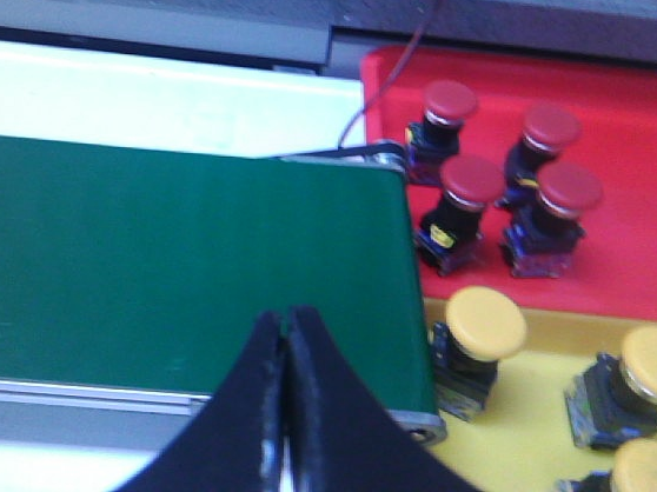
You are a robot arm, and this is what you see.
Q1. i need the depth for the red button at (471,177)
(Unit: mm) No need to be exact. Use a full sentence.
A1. In this image, the depth of the red button at (471,177) is roughly 342 millimeters.

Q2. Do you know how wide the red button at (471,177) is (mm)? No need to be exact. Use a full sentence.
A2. The red button at (471,177) has a width of 36 millimeters.

